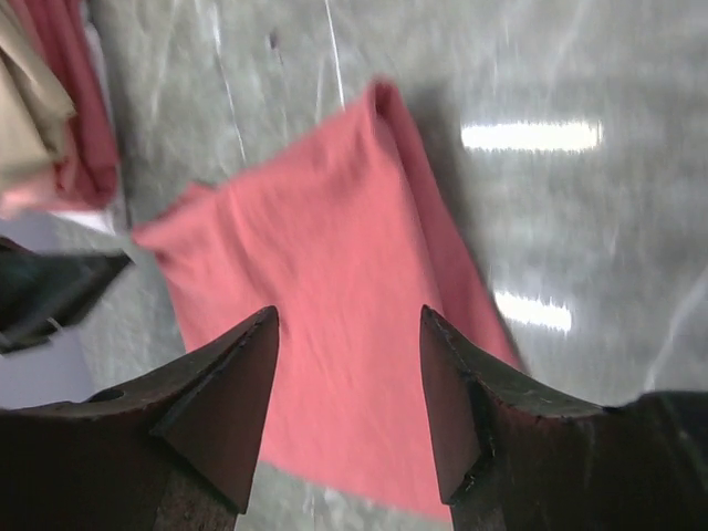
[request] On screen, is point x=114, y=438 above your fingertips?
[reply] No.
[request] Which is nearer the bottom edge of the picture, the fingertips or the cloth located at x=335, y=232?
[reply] The fingertips.
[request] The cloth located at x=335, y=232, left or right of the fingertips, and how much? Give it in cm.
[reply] 1.0 centimeters to the left.
